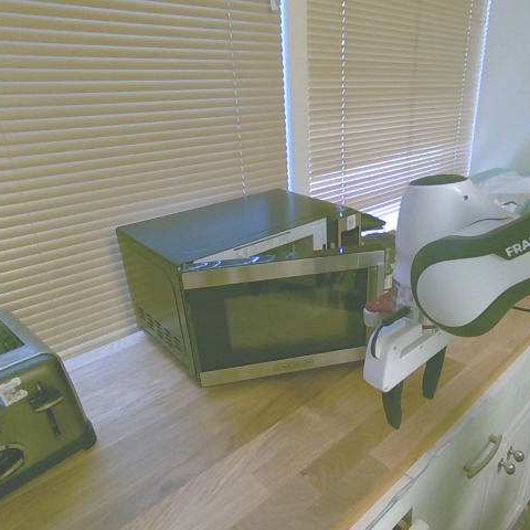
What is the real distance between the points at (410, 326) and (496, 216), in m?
0.168
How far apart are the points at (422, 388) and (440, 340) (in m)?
0.111
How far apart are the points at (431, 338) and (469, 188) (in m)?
0.210
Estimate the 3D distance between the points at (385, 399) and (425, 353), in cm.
8.3
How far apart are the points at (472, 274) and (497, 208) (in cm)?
13.1
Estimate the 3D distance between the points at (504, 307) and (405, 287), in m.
0.168
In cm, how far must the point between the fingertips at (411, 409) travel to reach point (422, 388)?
4.2
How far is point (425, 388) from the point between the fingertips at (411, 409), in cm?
4.2
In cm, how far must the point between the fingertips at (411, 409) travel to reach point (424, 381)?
4.7
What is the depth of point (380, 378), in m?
0.535
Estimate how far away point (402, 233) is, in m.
0.525
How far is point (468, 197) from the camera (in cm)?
48.6
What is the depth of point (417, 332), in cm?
55.8
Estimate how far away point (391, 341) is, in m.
0.523
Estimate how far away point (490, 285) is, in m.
0.383
